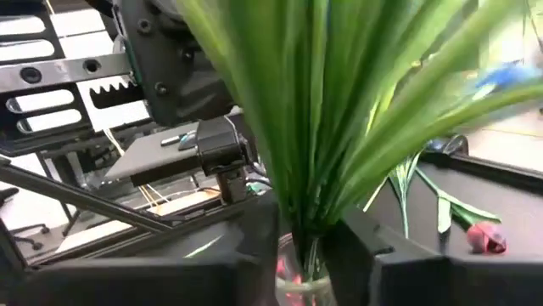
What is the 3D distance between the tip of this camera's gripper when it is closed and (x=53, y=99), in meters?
0.114

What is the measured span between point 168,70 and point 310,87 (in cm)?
7.8

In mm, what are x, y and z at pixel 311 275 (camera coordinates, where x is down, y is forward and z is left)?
(43, 97, -12)

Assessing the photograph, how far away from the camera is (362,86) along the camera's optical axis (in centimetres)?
6.9

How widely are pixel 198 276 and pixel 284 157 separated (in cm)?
4.5

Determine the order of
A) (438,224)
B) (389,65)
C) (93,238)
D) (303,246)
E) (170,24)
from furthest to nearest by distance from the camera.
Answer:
(93,238) → (438,224) → (170,24) → (303,246) → (389,65)

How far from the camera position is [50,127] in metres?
0.118

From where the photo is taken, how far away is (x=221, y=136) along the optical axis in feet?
1.485

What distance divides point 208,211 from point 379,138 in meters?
0.488

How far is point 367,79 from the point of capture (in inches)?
2.69

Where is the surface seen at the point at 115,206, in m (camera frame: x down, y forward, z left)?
(0.088, 0.453, 0.267)

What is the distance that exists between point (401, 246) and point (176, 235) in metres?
0.479

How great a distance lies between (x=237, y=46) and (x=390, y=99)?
1.62 inches

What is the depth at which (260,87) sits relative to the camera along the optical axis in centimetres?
6.9

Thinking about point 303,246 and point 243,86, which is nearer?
point 243,86

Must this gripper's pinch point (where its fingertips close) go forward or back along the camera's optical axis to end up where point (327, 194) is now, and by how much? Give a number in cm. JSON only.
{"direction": "back", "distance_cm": 2.8}

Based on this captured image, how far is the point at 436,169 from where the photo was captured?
493 mm

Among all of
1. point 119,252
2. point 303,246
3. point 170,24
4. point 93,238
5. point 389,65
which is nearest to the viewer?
point 389,65

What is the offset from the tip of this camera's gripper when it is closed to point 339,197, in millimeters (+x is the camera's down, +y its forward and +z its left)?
(-6, -29, -8)

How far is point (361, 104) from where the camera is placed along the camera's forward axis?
0.071 m

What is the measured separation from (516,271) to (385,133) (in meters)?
0.044

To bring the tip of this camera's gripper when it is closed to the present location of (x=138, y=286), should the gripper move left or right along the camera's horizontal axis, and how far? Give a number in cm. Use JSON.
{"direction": "left", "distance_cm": 2.9}

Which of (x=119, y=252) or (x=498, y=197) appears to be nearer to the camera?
(x=498, y=197)

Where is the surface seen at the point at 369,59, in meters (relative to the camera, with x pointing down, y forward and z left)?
(-0.023, 0.067, -0.022)

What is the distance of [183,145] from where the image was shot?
2.856 feet

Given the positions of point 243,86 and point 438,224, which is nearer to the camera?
point 243,86

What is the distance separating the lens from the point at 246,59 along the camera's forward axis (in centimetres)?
6.7
